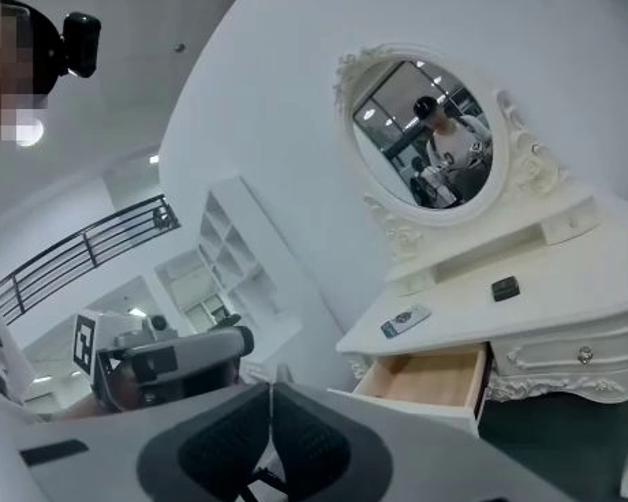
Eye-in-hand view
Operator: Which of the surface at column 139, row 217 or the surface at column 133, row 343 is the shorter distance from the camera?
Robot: the surface at column 133, row 343
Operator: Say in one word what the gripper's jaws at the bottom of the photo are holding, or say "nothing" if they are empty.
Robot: Nothing
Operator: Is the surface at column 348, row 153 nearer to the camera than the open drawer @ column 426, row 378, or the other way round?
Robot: the open drawer @ column 426, row 378
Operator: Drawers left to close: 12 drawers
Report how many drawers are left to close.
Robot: 12 drawers
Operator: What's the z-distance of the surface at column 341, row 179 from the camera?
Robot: ~971 mm
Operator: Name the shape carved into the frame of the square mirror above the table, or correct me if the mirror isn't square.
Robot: The mirror is oval, not square.
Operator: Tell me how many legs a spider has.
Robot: A spider has eight legs.
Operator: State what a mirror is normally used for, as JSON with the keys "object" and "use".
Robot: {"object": "mirror", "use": "seeing one's reflection"}
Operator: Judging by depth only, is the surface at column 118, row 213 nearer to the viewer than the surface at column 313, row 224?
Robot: no
